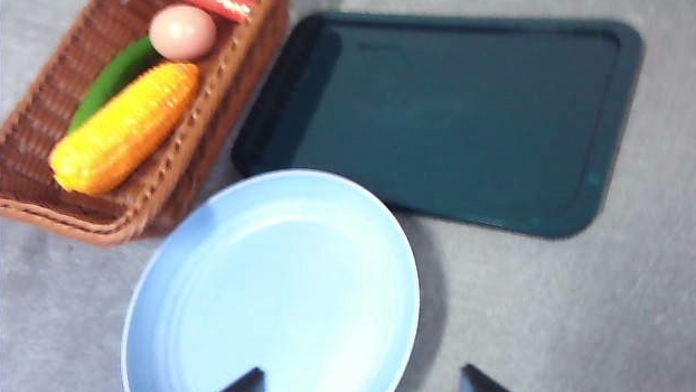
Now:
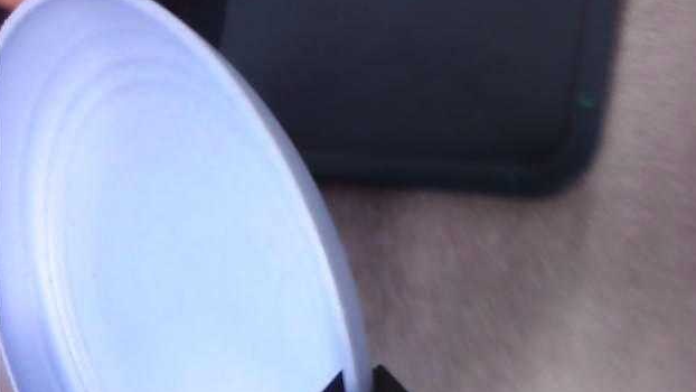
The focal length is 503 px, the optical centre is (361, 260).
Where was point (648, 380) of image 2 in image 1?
[620, 372]
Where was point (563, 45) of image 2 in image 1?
[580, 143]
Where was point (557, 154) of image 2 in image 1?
[569, 210]
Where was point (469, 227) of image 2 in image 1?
[499, 253]
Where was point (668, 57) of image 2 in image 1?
[651, 161]
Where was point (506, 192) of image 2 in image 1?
[530, 230]
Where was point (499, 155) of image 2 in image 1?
[528, 206]
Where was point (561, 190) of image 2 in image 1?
[569, 235]
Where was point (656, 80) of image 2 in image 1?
[642, 174]
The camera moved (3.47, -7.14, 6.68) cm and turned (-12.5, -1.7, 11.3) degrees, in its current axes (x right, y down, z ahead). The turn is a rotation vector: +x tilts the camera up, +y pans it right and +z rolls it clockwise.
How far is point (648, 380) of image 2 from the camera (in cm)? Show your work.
In image 1: (620, 372)
Lens distortion: small
Without the rotation = (620, 372) rotated by (12.5, 1.7, -11.3) degrees = (642, 208)
Parallax in y = 208 − 380 = -172 px
Pixels from centre = 208 − 260 = -52 px
Depth = (focal length × move down − pixels from centre × move ahead) ÷ parallax = (503 × (-7.14) − (-52) × 6.68) ÷ (-172) = (-3591.42 − (-347.36)) ÷ (-172) = -3244.06 ÷ (-172) = 18.9 cm
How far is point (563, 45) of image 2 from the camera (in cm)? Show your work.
In image 1: (580, 143)
Lens distortion: small
Without the rotation = (580, 143) rotated by (12.5, 1.7, -11.3) degrees = (577, -31)
Parallax in y = -31 − 45 = -76 px
Pixels from centre = -31 − 260 = -291 px
Depth = (focal length × move down − pixels from centre × move ahead) ÷ parallax = (503 × (-7.14) − (-291) × 6.68) ÷ (-76) = (-3591.42 − (-1943.88)) ÷ (-76) = -1647.54 ÷ (-76) = 21.7 cm
